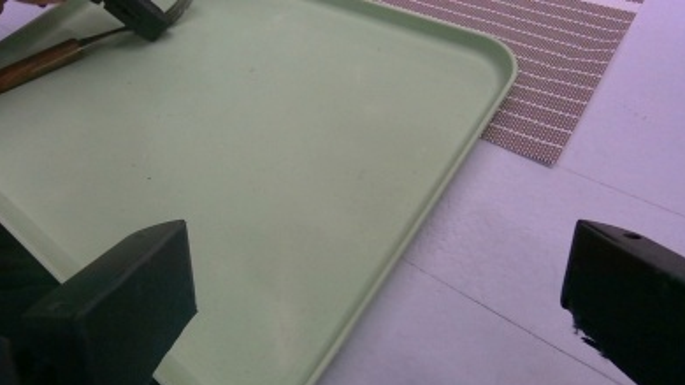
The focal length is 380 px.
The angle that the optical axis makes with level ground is 57 degrees.
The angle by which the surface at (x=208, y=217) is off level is 1 degree.
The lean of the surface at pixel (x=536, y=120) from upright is 89 degrees.
